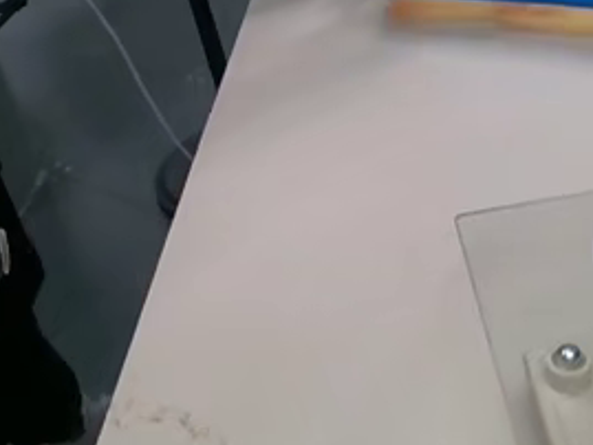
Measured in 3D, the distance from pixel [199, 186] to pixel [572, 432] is 23 cm.
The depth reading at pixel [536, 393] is 28 cm.
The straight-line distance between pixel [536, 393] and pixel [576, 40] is 24 cm.
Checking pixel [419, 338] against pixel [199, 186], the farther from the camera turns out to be pixel [199, 186].
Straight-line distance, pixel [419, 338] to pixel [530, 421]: 5 cm.
